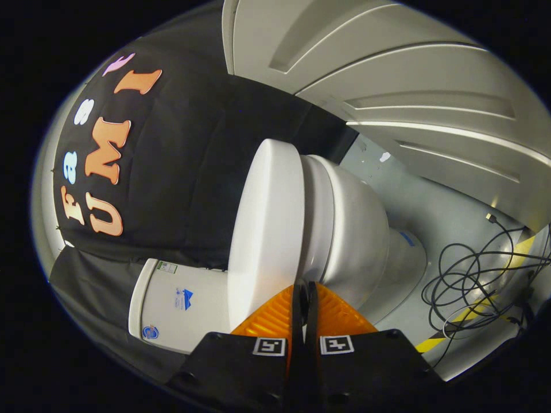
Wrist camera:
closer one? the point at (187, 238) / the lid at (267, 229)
The lid at (267, 229) sits closer.
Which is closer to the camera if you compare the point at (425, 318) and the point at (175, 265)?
The point at (425, 318), I think.
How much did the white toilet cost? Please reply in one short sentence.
I can't tell the toilet's price from the photo.
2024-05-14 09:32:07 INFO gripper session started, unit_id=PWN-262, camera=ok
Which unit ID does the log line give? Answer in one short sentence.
The unit ID in the log line is PWN-262.
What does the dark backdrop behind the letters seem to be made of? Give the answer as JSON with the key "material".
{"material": "fabric"}
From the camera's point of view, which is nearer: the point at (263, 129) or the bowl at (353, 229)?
The bowl at (353, 229) is nearer.
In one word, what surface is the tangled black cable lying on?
Floor
